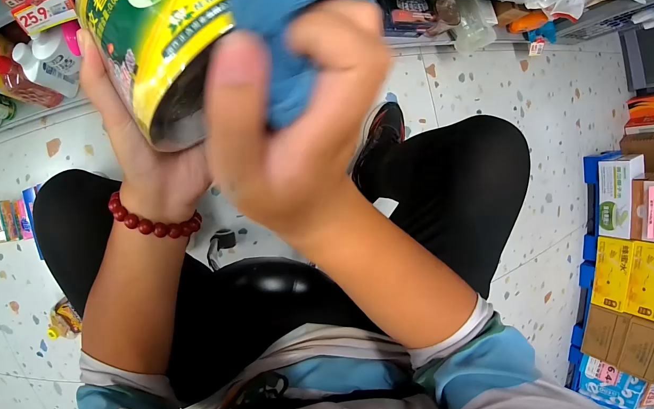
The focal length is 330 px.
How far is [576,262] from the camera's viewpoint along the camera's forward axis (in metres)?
1.169

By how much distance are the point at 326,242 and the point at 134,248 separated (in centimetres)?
14.8

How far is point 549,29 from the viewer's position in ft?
2.716

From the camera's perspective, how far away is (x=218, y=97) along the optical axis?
112 mm

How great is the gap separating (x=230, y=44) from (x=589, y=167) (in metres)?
1.561

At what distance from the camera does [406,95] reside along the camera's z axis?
2.809 feet

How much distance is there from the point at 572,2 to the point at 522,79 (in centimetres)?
44.5

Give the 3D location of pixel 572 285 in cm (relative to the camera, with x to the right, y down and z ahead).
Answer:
(113.4, 42.5, 118.2)

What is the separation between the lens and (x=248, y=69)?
0.341 ft

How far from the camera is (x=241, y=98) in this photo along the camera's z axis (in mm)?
112

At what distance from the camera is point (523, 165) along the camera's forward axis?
0.370 meters

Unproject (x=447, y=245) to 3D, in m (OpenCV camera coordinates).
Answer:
(0.150, 0.055, 0.392)

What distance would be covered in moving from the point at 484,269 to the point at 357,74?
1.309 feet

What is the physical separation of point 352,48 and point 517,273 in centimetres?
121.1

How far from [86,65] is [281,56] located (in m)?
0.137

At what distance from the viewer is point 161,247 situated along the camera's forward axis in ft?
0.763

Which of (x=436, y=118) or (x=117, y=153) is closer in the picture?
(x=117, y=153)

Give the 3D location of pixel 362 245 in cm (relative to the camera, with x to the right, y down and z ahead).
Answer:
(2.4, 2.8, 21.6)

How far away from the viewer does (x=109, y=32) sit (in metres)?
0.126
